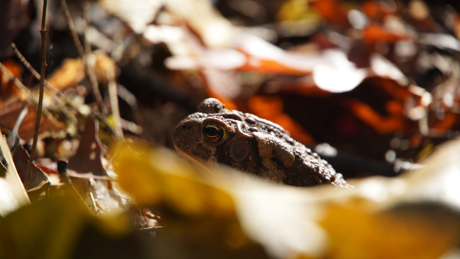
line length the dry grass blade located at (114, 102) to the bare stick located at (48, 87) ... 2.9 cm.
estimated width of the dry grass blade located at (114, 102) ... 0.3 cm.
